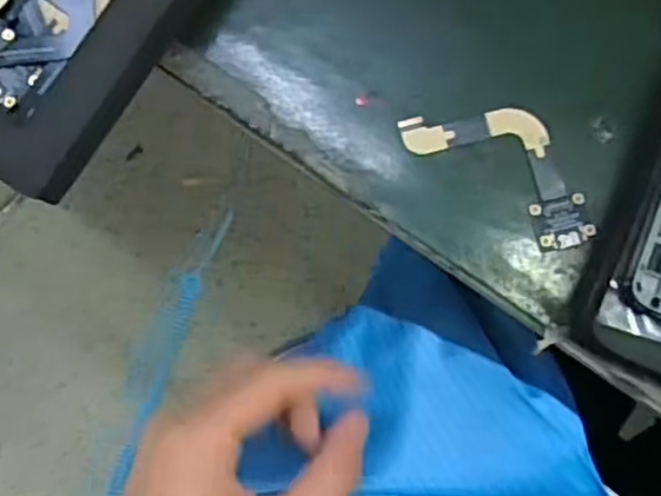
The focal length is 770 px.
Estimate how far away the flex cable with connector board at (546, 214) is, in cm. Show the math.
Endpoints: (416, 115), (587, 243)
Physical size ~ 8.1 cm
Size in the image = sqrt((587 - 416)**2 + (243 - 115)**2) = 214 px
Distance = focal length * physical size / size in the image = 770 * 8.1 / 214 = 29.1 cm
